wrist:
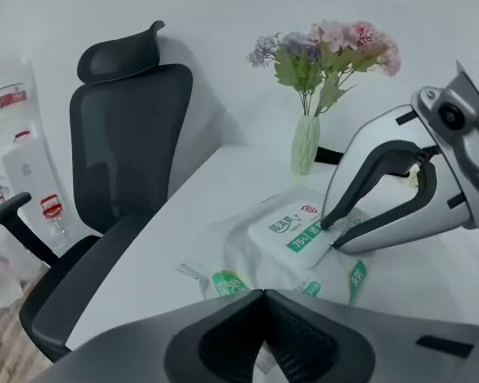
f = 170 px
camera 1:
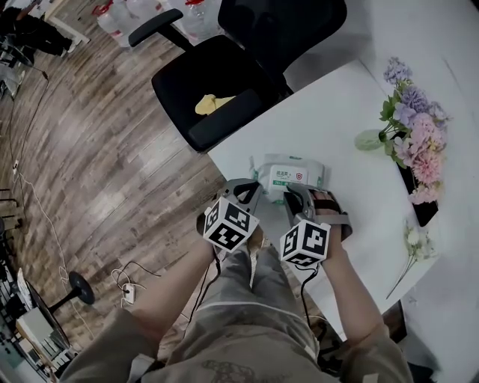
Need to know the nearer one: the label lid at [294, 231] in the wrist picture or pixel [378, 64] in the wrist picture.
the label lid at [294, 231] in the wrist picture
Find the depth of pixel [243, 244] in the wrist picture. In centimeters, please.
14 cm
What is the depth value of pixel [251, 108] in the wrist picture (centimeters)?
54 cm
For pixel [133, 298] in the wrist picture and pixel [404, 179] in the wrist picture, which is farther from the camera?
pixel [404, 179] in the wrist picture
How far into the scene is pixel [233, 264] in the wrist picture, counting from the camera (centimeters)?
13 cm
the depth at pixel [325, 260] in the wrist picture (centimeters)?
12 cm
